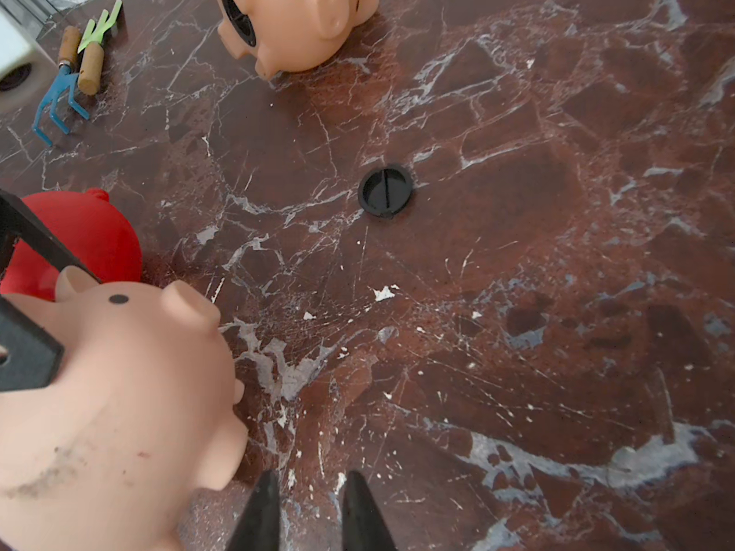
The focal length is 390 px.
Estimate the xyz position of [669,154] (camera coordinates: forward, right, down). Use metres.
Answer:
(0.222, 0.149, -0.057)

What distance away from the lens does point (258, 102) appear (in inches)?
13.22

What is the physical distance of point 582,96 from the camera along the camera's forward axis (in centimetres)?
24.7

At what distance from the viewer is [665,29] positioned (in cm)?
24.6

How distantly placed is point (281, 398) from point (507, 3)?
29.3 centimetres

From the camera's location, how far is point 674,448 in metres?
0.182

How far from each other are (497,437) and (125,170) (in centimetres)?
39.2

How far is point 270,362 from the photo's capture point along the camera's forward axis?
246 mm

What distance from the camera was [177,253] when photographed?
304 millimetres

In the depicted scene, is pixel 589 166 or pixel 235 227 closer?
pixel 589 166

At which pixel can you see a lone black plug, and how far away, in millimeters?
(385, 191), 260 millimeters

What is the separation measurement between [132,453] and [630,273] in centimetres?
23.3

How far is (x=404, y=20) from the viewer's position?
1.031ft

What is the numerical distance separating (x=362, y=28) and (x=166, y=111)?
215 millimetres

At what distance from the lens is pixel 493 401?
205 millimetres

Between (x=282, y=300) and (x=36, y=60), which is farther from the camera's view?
(x=282, y=300)

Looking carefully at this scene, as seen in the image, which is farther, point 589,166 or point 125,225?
point 125,225

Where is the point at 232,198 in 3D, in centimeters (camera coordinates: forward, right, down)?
(30.6, -11.2, -5.9)
